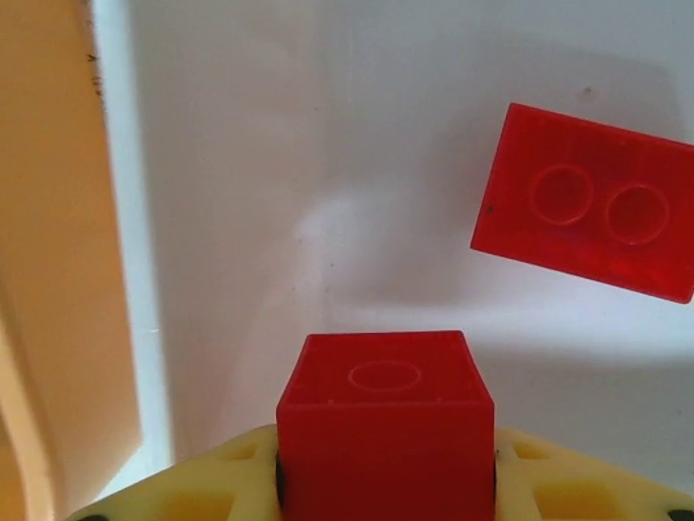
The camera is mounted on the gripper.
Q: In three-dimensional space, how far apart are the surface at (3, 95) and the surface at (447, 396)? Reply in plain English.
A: distance from the surface at (3, 95) to the surface at (447, 396) is roughly 3.8 in
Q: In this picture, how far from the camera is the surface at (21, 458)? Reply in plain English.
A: The distance from the camera to the surface at (21, 458) is 3.7 in.
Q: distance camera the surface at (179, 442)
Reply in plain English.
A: The distance between the lens and the surface at (179, 442) is 6.6 in.
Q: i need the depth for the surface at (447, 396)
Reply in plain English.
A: The camera sees the surface at (447, 396) at a depth of 2.9 in.
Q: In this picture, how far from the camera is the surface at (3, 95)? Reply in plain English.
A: In camera coordinates, the surface at (3, 95) has a depth of 3.8 in.
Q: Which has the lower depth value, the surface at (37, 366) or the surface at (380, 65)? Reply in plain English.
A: Of the surface at (37, 366) and the surface at (380, 65), nearest the camera position is the surface at (37, 366).
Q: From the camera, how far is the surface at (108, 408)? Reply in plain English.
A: From the look of it, the surface at (108, 408) is 4.6 in from the camera.
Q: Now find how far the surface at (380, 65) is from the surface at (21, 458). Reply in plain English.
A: Straight-line distance, the surface at (21, 458) to the surface at (380, 65): 4.4 in.
